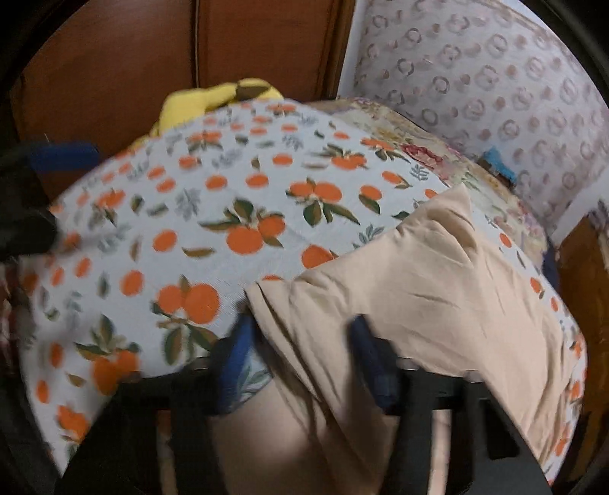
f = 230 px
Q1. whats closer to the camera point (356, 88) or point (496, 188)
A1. Looks like point (496, 188).

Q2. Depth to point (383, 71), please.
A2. Roughly 1.368 m from the viewpoint.

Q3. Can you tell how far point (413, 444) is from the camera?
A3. Looks like 0.038 m.

